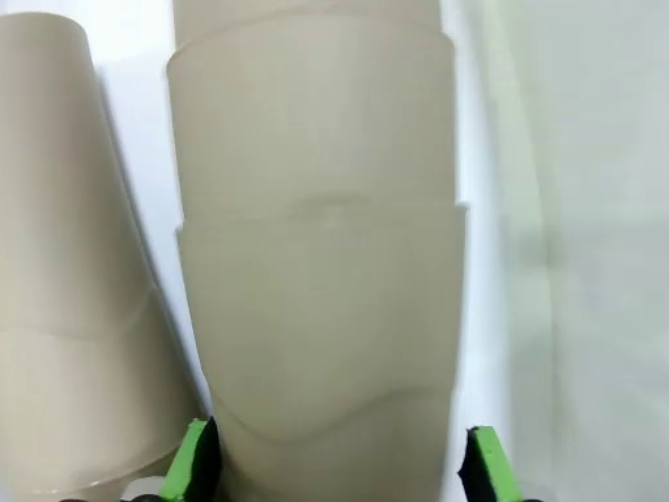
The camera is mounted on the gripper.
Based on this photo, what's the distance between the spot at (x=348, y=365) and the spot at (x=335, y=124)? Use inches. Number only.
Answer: 1.9
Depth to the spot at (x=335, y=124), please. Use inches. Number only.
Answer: 3.6
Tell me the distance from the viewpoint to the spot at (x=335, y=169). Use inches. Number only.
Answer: 3.6
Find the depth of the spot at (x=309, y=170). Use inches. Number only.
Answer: 3.6
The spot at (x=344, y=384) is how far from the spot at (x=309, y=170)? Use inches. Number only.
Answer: 1.8
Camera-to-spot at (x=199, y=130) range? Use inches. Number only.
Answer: 3.9
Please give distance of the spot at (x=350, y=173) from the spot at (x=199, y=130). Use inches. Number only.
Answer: 1.4
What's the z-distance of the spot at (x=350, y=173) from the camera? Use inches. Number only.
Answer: 3.6
